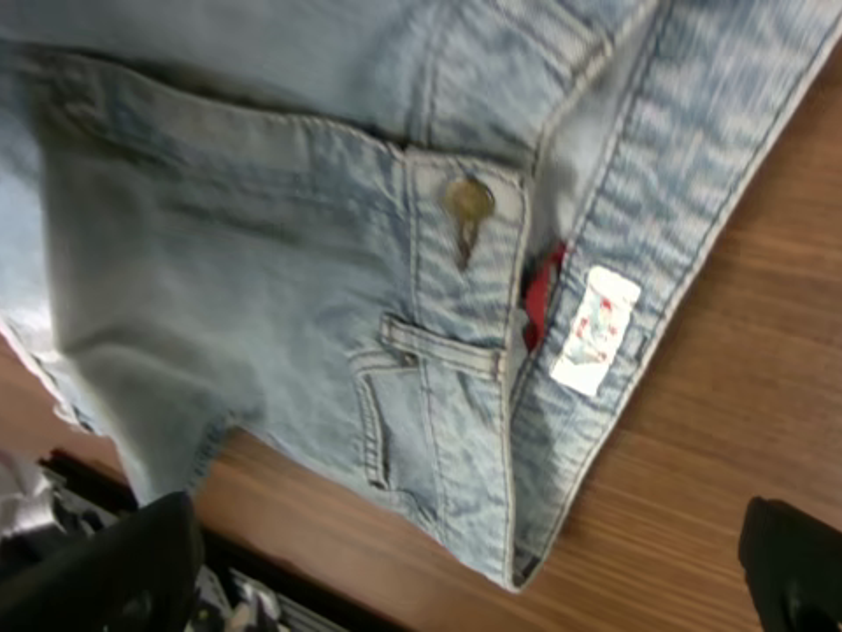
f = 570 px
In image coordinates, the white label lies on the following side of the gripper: right.
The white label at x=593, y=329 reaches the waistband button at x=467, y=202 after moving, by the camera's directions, 1.7 in to the left, 1.7 in up and 0.5 in back.
